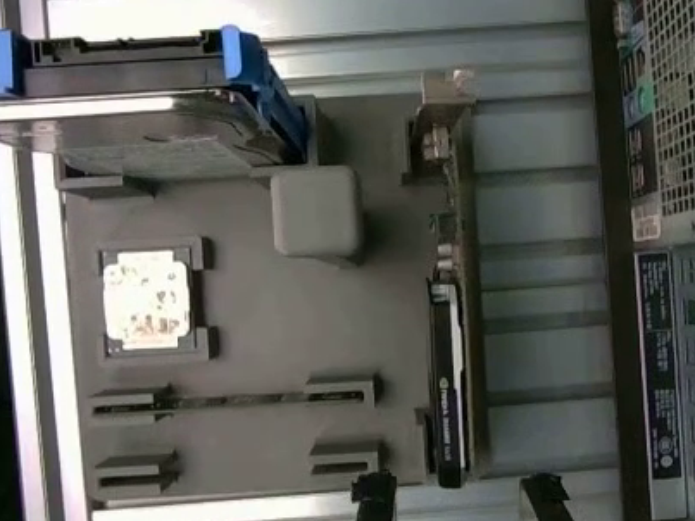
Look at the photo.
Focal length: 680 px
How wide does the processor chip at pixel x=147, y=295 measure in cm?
4.4 cm

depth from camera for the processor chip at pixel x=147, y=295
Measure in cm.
34.6 cm

